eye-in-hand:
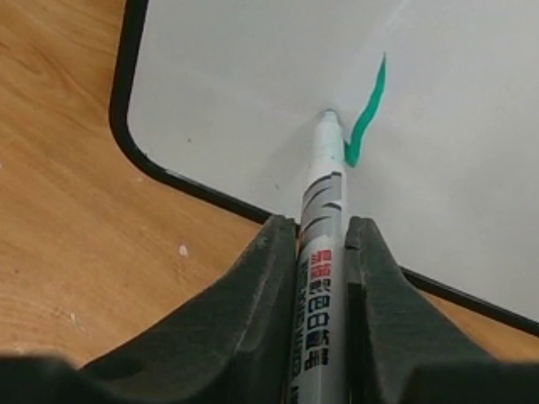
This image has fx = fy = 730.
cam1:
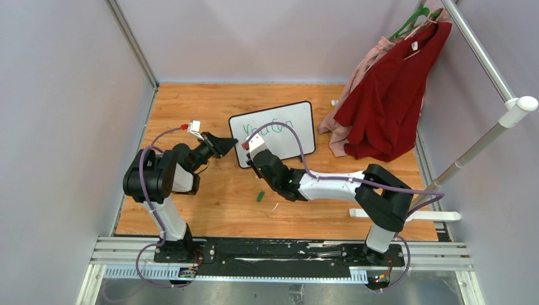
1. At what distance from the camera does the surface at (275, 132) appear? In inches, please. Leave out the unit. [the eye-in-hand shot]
8.2
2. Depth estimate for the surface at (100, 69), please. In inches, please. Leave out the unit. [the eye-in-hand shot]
10.2
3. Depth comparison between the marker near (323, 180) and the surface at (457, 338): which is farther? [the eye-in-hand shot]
marker near (323, 180)
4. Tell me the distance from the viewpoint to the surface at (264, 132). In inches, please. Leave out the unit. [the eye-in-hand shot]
8.3
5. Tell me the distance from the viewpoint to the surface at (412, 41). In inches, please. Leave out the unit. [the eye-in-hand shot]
7.0
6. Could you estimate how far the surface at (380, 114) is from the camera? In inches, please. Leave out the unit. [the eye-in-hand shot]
7.6
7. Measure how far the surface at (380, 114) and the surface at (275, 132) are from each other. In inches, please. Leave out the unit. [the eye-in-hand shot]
1.3
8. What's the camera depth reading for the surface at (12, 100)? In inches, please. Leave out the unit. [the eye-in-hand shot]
10.1
